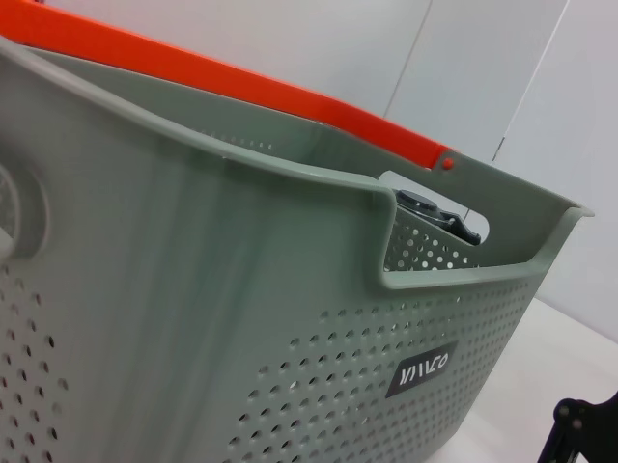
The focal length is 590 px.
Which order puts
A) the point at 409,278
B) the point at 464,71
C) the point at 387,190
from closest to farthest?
the point at 387,190 < the point at 409,278 < the point at 464,71

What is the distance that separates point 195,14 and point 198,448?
331mm

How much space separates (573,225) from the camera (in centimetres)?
34.9

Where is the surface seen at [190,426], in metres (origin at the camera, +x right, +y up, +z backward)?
(-0.035, -0.061, -0.187)

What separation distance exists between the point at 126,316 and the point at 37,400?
0.058 m

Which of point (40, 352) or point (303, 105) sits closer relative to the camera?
point (40, 352)

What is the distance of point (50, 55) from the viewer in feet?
1.101

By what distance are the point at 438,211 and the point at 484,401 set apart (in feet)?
0.695

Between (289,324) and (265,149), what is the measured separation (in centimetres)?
31.4

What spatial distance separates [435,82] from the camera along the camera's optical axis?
2.324ft

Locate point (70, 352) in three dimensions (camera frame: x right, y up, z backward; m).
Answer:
(-0.073, -0.037, -0.187)

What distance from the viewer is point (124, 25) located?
1.293 ft

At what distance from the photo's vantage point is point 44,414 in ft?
0.658

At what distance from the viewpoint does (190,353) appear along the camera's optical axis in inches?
6.91

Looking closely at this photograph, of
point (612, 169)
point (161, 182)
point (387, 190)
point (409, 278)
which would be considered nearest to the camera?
point (161, 182)

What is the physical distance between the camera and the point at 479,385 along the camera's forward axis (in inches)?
15.87

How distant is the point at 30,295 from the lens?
194 millimetres

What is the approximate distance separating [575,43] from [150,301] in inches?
34.95

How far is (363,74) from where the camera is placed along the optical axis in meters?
0.602

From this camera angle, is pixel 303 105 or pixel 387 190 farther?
pixel 303 105

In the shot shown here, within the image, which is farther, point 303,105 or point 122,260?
point 303,105

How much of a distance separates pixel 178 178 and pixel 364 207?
2.41 inches

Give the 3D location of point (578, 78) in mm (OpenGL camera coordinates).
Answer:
(407, 232, -877)
